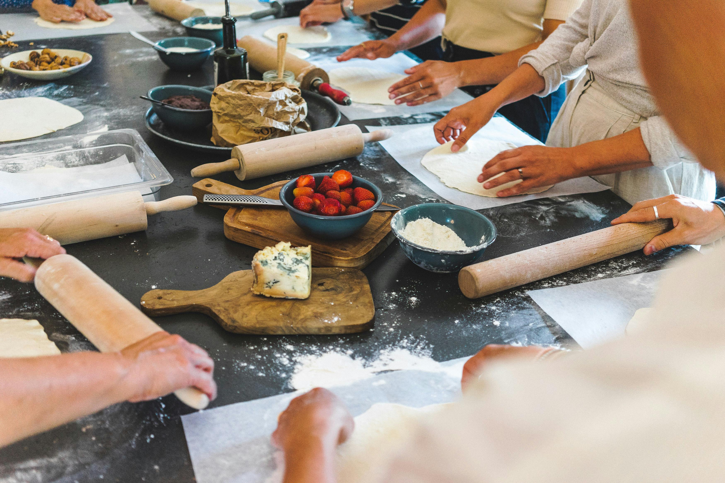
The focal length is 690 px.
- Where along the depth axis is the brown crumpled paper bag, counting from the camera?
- 1.217 meters
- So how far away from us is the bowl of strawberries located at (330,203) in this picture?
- 0.984 meters
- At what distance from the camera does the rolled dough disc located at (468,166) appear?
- 1.301 meters
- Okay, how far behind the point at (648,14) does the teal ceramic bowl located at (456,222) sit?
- 0.483 meters
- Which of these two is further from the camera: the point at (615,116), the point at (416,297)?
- the point at (615,116)
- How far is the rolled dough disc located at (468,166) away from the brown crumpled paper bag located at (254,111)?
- 0.410 meters
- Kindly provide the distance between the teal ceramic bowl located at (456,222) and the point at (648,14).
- 0.517 meters
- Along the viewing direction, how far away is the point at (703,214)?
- 1.039 meters
